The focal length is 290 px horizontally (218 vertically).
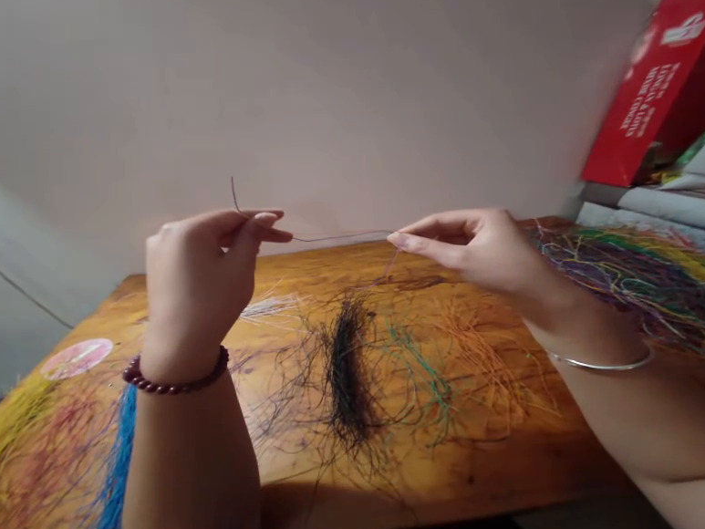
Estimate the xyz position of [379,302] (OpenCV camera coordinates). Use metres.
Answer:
(0.050, 0.098, 0.543)

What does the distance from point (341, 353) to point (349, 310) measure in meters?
0.116

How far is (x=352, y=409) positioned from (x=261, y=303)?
0.323 m

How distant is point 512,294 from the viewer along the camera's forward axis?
204 millimetres

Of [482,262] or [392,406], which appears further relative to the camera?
[392,406]

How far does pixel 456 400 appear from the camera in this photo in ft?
1.108

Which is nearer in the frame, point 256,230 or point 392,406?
point 256,230

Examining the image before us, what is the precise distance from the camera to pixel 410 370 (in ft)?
1.270

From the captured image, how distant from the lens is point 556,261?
1.666 ft

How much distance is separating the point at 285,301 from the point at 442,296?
0.983 ft

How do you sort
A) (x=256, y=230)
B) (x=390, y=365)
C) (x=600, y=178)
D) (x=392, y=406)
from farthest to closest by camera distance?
(x=600, y=178) > (x=390, y=365) > (x=392, y=406) > (x=256, y=230)

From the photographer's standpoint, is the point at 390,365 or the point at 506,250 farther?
the point at 390,365

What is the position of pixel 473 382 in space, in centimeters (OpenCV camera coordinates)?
(15.3, 20.1, 36.0)

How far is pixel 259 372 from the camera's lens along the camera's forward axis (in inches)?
15.87

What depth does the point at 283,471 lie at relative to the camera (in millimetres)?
277

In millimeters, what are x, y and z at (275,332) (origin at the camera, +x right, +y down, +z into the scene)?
(-136, 158, 488)

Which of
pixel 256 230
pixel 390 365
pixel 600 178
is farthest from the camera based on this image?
pixel 600 178

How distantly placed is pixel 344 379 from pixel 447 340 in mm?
174

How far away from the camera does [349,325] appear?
1.558 feet

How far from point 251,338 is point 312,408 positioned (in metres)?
0.197

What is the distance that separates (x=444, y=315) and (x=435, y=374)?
0.141m

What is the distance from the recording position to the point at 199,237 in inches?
6.53

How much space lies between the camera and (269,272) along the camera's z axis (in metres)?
0.683
